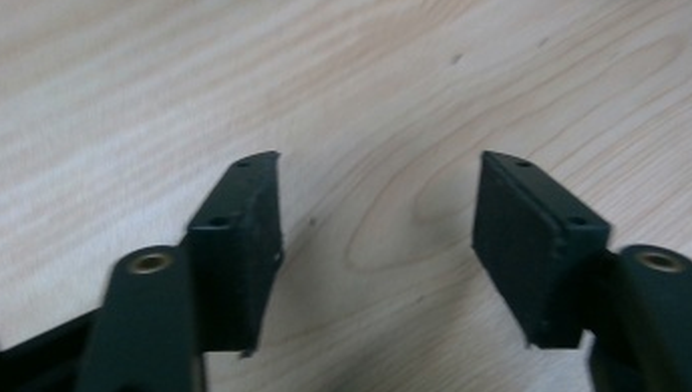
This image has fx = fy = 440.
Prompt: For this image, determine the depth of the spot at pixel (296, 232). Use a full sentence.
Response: The distance from the camera to the spot at pixel (296, 232) is 4.4in.

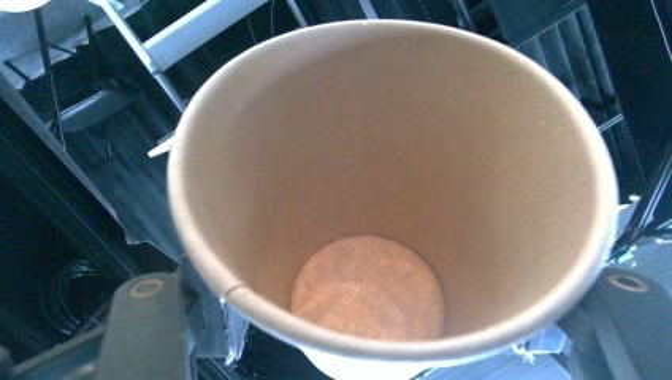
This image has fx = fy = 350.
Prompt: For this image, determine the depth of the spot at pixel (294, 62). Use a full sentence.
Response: The distance from the camera to the spot at pixel (294, 62) is 3.6in.

